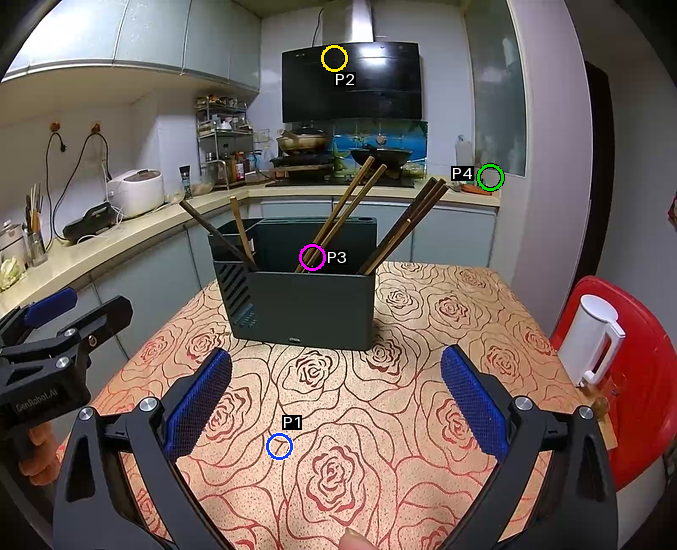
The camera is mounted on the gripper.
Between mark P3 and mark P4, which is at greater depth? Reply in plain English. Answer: Mark P4 is deeper.
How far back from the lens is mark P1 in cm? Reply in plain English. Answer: Around 21.4cm.
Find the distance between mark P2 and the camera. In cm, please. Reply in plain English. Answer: Depth: 114.9cm.
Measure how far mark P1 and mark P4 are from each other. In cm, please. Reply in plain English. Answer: They're about 134.4cm apart.
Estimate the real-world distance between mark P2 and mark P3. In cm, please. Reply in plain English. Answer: The distance is about 153.0cm.
